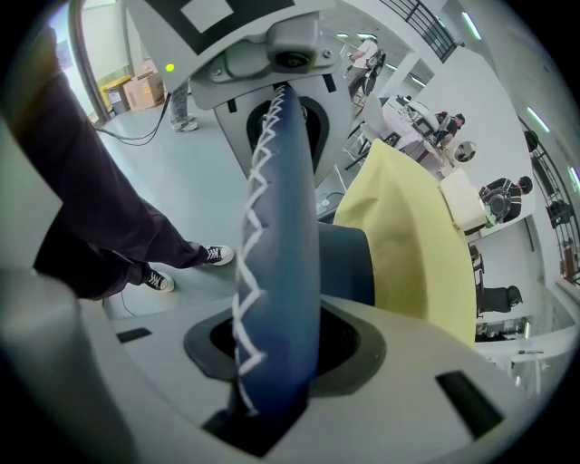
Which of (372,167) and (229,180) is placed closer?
(372,167)

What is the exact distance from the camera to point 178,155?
104.6cm

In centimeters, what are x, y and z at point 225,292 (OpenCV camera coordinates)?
(-41.5, 42.3, 80.6)

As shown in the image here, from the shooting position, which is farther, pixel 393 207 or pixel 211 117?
pixel 211 117

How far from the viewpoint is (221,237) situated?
935 mm

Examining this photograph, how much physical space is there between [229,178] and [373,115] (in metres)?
1.419

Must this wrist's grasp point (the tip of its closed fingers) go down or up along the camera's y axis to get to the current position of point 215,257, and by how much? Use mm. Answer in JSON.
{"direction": "down", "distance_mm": 141}

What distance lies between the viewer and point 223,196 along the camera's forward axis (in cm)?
104.8

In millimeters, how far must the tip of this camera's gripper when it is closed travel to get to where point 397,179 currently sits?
346

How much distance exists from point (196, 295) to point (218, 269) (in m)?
0.231

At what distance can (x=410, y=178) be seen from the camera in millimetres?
252

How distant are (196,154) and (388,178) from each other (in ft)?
5.023

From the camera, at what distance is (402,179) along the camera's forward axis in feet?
0.829

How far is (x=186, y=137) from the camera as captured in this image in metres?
1.103

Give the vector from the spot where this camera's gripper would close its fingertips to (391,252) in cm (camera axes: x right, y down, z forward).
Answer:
(21.8, -0.3, 13.3)

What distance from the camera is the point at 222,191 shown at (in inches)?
41.54

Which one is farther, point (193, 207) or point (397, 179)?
point (193, 207)

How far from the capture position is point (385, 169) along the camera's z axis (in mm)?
295

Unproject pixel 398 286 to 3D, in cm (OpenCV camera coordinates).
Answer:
(21.1, 11.3, 20.9)

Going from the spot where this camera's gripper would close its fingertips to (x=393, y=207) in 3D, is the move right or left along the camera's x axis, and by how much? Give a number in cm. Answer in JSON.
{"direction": "right", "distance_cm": 23.5}

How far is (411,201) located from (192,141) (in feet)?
5.833

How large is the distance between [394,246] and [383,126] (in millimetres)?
1289

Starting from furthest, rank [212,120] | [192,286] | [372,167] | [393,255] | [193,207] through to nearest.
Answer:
1. [212,120]
2. [193,207]
3. [192,286]
4. [372,167]
5. [393,255]

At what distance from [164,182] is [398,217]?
1526mm

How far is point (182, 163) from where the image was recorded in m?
1.033

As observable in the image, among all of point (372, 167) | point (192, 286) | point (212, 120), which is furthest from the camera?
point (212, 120)

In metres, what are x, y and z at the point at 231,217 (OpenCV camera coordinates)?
(-0.444, -0.079, 1.024)
